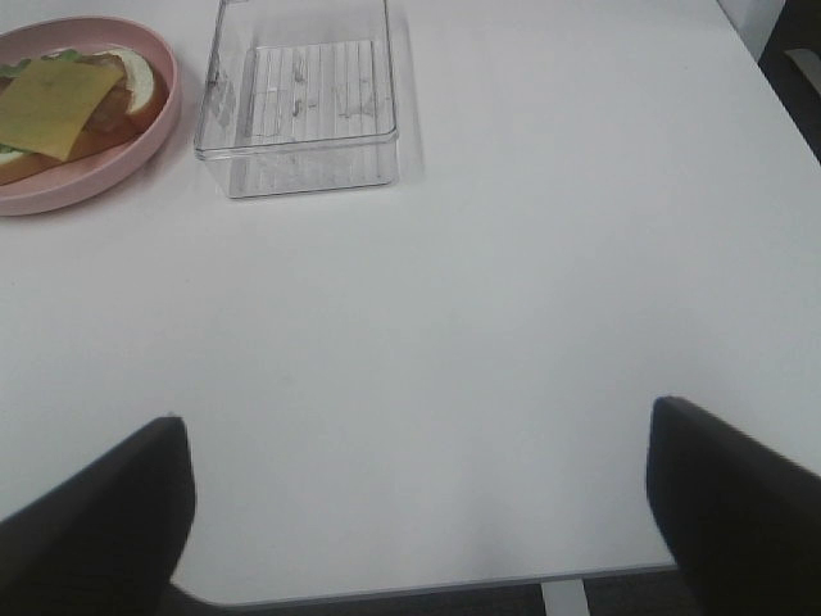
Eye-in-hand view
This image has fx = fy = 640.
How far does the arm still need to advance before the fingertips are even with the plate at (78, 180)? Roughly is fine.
The plate at (78, 180): 0.33 meters.
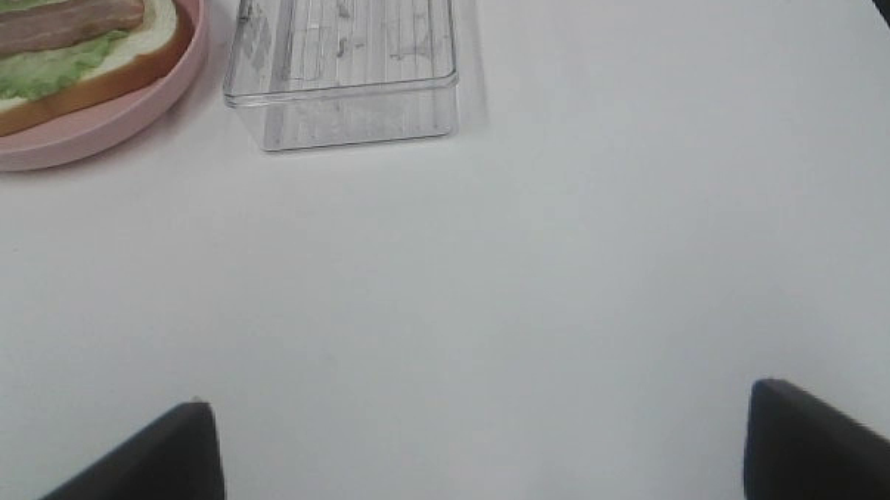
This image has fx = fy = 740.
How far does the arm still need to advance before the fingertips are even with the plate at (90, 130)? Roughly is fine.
The plate at (90, 130): 0.33 meters.
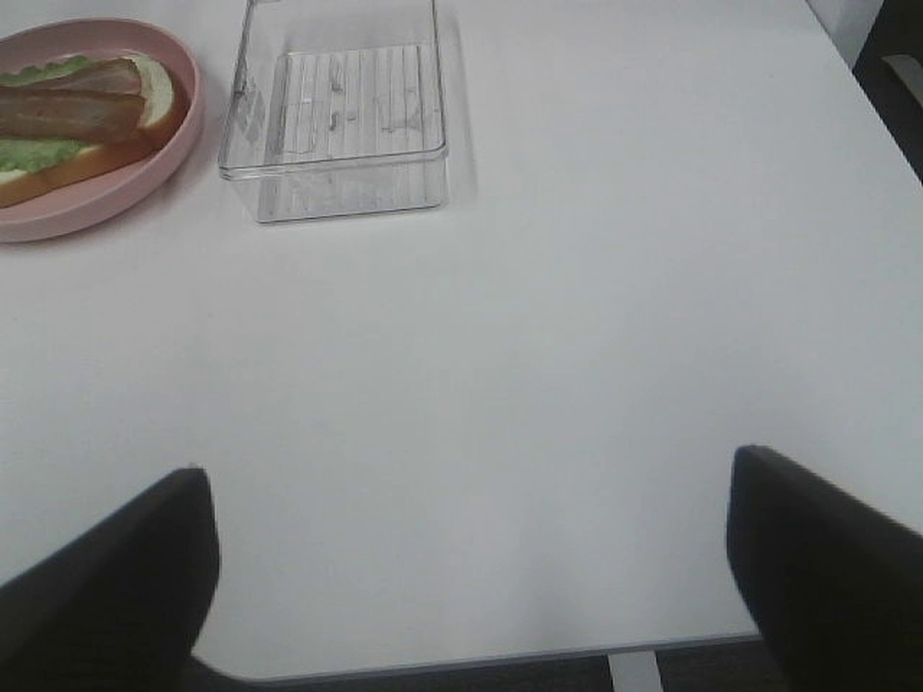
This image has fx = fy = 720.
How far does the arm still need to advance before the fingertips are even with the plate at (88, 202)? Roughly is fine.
The plate at (88, 202): 0.33 meters.
